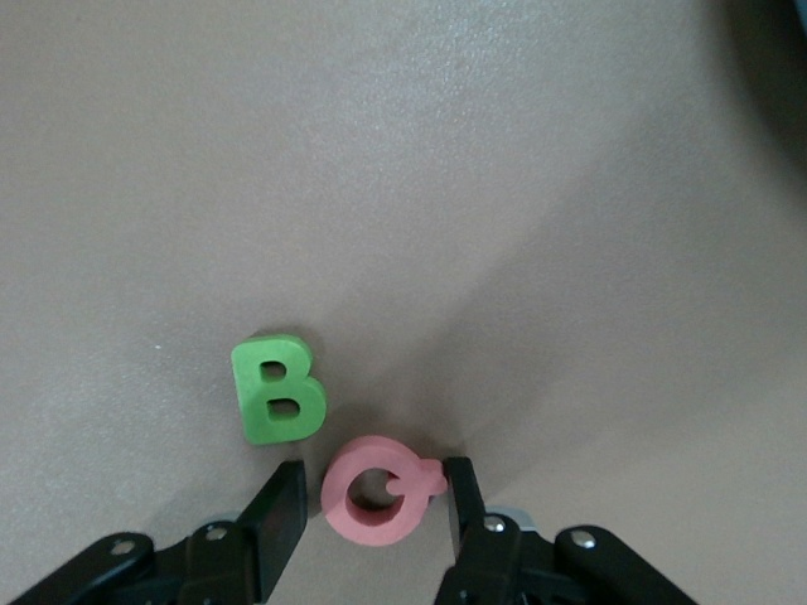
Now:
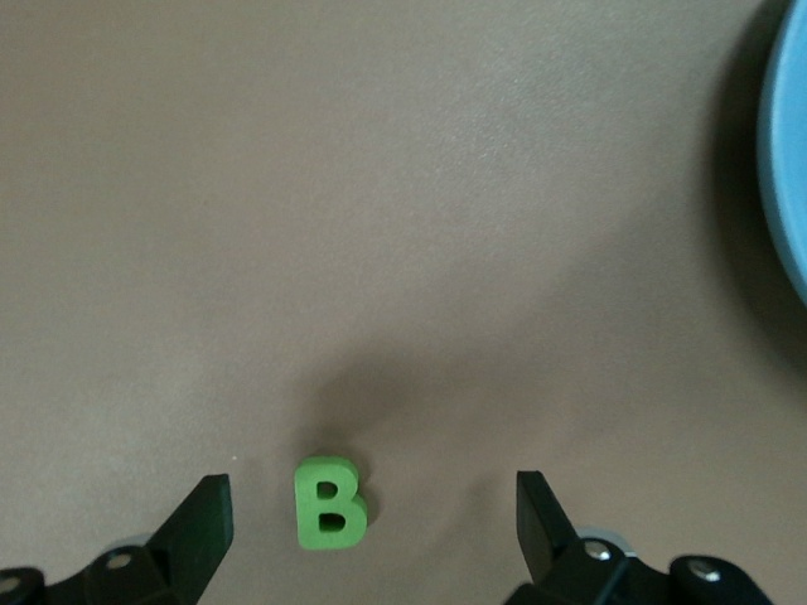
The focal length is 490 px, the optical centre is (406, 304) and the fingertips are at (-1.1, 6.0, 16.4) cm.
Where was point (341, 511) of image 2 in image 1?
[293, 395]
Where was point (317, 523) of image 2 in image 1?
[265, 412]
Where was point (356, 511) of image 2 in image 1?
[311, 394]
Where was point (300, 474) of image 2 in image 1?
[239, 354]
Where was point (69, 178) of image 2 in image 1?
out of view
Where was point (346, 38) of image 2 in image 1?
out of view
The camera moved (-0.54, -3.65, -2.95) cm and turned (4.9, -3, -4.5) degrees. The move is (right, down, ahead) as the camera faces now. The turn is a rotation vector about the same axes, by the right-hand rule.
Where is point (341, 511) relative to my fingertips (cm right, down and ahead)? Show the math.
Match in image 1: (293, 395)
Lens distortion: small
Corrected for the turn = (293, 395) rotated by (-4.9, 3, 4.5) degrees = (309, 430)
Shift in y = 430 - 511 = -81 px
Pixels from centre = 430 - 304 = 126 px
Depth = (focal length * move down - pixels from centre * move ahead) / shift = (490 * (-3.65) - 126 * (-2.95)) / (-81) = (-1788.5 - (-371.7)) / (-81) = -1416.8 / (-81) = 17.5 cm
Right of the camera = (x - centre x) * depth / focal length = (341 - 406) * 17.5 / 490 = -2.3 cm
Down from the camera = (y - centre y) * depth / focal length = (511 - 304) * 17.5 / 490 = 7.4 cm
From the fingertips = (right, down, depth) - fingertips = (-2.3, 7.4, 17.5) - (-1.1, 6.0, 16.4) = (-1.2, 1.4, 1.1) cm
Between the fingers? maybe
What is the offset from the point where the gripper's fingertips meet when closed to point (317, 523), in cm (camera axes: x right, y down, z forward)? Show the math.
Match in image 1: (265, 412)
Lens distortion: small
Corrected for the turn = (265, 412) rotated by (-4.9, 3, 4.5) degrees = (280, 444)
Shift in y = 444 - 523 = -79 px
Pixels from centre = 444 - 304 = 140 px
Depth = (focal length * move down - pixels from centre * move ahead) / shift = (490 * (-3.65) - 140 * (-2.95)) / (-79) = (-1788.5 - (-413)) / (-79) = -1375.5 / (-79) = 17.4 cm
Right of the camera = (x - centre x) * depth / focal length = (317 - 406) * 17.4 / 490 = -3.2 cm
Down from the camera = (y - centre y) * depth / focal length = (523 - 304) * 17.4 / 490 = 7.8 cm
From the fingertips = (right, down, depth) - fingertips = (-3.2, 7.8, 17.4) - (-1.1, 6.0, 16.4) = (-2.1, 1.8, 1.0) cm
Between the fingers? no
